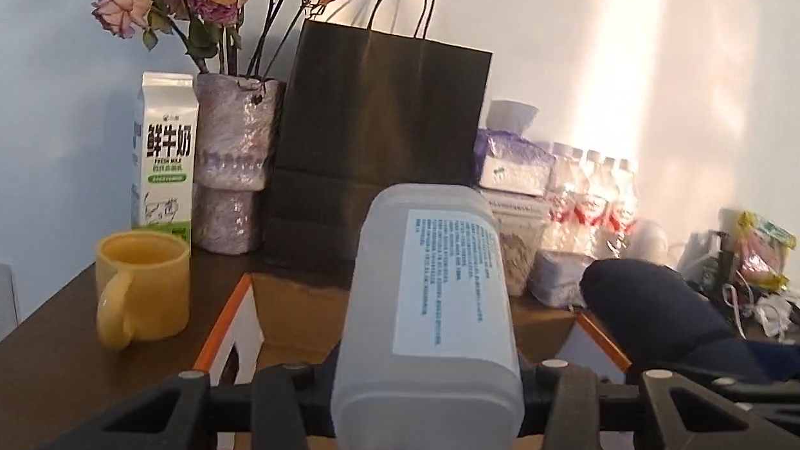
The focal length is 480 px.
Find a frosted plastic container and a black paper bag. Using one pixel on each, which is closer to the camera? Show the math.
Frosted plastic container: pixel (428, 391), depth ≈ 8.0 cm
Black paper bag: pixel (378, 111), depth ≈ 61.2 cm
Compare the depths: 8.0 < 61.2
Closer to the camera: frosted plastic container
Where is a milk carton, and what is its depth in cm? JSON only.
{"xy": [167, 105], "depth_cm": 51.0}
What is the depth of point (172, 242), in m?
0.43
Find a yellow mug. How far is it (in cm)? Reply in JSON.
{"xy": [142, 268], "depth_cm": 35.9}
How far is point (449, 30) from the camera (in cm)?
69.2
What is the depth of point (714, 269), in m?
0.83
